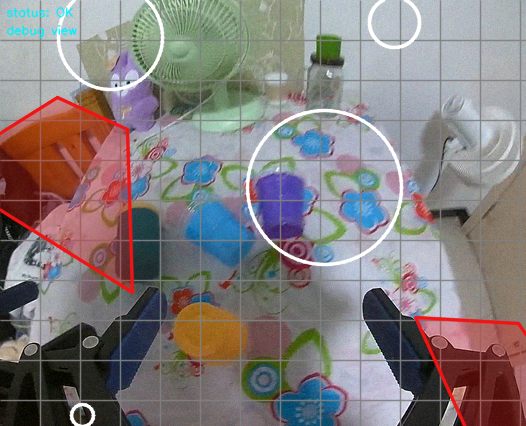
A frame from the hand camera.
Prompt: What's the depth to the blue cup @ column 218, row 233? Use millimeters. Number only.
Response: 288

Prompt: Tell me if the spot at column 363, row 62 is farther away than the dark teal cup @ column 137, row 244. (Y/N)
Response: Y.

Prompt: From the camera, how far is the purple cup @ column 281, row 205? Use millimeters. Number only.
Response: 306

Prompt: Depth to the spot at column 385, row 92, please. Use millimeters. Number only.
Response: 596

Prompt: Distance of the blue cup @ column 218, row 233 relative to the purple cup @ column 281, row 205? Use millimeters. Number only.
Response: 86

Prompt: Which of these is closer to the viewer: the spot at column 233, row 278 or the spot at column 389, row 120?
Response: spot at column 233, row 278

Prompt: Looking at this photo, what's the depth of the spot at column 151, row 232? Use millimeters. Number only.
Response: 317

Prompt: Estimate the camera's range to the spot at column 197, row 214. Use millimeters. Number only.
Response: 293

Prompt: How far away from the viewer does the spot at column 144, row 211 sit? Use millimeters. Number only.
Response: 325

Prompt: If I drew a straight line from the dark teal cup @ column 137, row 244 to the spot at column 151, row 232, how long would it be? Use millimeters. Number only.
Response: 30

